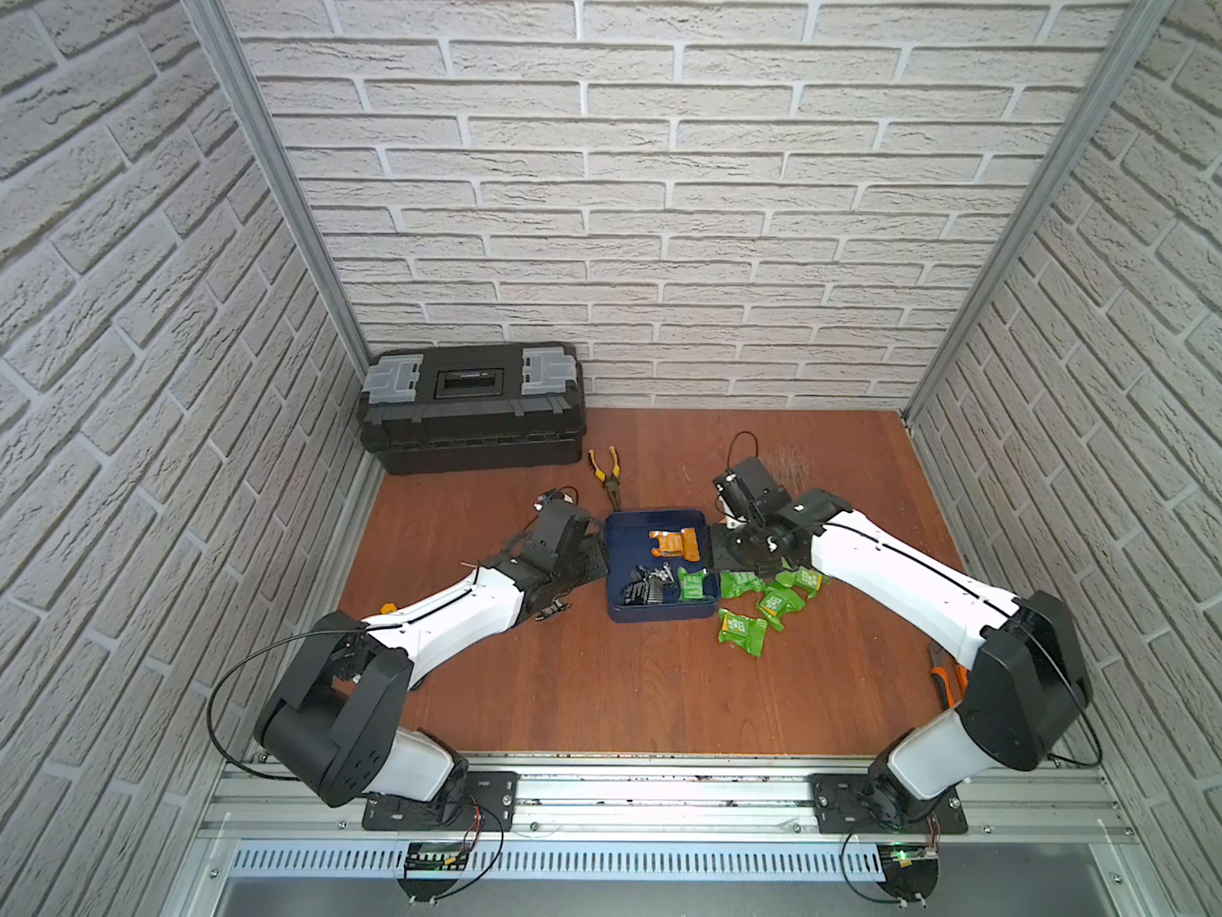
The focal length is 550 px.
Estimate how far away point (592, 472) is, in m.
1.112
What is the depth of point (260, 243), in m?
0.838
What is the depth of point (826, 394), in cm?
124.5
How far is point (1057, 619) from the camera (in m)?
0.453
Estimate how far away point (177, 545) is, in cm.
67.9
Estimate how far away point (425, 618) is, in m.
0.513
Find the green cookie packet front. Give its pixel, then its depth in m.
(776, 602), 0.927 m
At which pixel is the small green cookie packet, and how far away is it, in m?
(693, 584), 0.942 m
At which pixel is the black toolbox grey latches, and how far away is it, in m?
(486, 405), 0.999 m
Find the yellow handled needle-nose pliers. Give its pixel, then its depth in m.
(612, 481), 1.103 m
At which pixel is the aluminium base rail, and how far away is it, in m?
(583, 840), 0.733 m
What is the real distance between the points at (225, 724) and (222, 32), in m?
0.927
